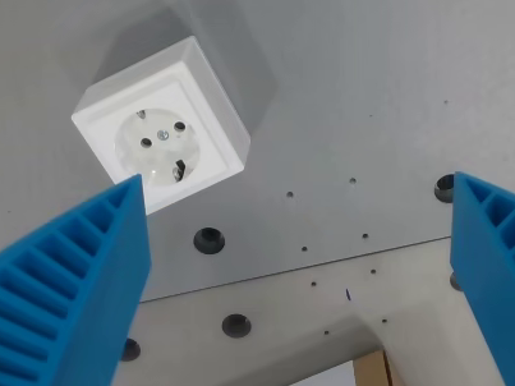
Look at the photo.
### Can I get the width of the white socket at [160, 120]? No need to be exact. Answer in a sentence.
The real-world width of the white socket at [160, 120] is close to 7 cm.

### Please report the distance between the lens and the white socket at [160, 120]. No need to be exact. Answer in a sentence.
From the lens, the white socket at [160, 120] is about 38 cm away.

